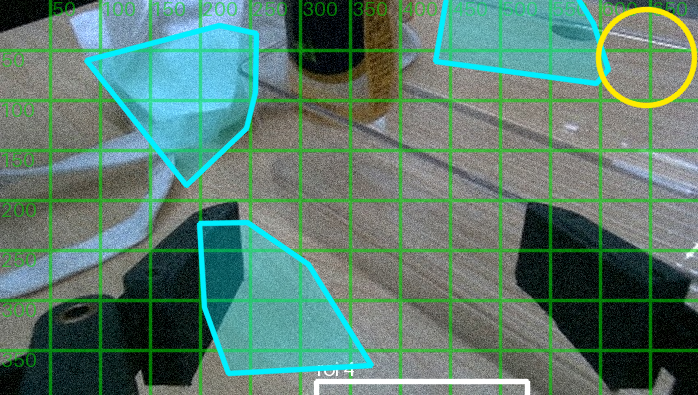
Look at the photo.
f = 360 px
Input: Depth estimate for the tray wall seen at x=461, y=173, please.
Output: 13 cm
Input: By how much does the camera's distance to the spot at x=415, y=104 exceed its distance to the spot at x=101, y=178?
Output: 5 cm
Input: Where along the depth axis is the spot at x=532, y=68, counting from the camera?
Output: 32 cm
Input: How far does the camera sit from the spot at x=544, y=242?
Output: 9 cm
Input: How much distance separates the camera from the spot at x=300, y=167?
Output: 25 cm
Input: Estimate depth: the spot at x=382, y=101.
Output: 19 cm
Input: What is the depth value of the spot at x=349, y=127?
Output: 15 cm
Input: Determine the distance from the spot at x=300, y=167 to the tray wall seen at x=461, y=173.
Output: 14 cm
